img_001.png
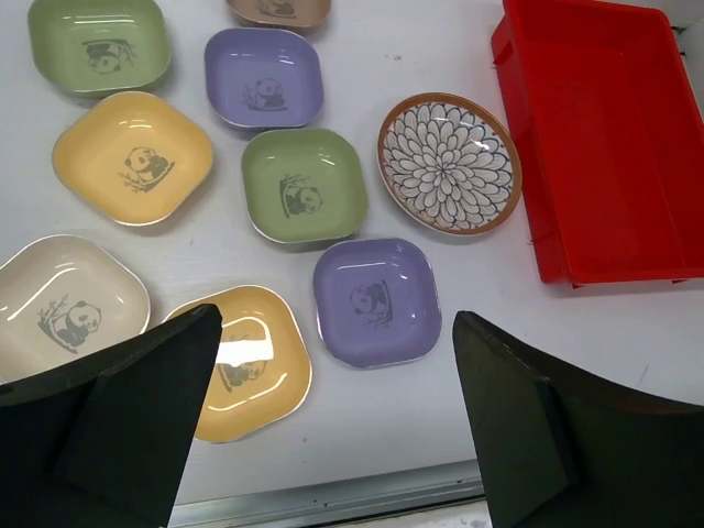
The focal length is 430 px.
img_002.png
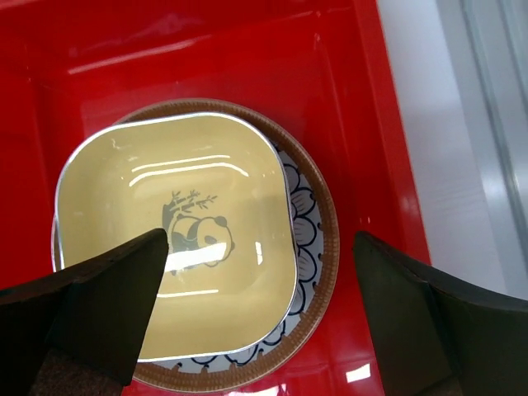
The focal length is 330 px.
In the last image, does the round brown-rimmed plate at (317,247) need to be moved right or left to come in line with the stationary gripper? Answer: Left
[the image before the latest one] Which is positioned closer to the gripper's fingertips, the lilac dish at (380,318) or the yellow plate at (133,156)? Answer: The lilac dish
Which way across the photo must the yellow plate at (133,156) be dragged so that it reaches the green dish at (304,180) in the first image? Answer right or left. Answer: Right
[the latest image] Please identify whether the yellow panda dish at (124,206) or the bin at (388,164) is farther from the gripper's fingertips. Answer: The yellow panda dish
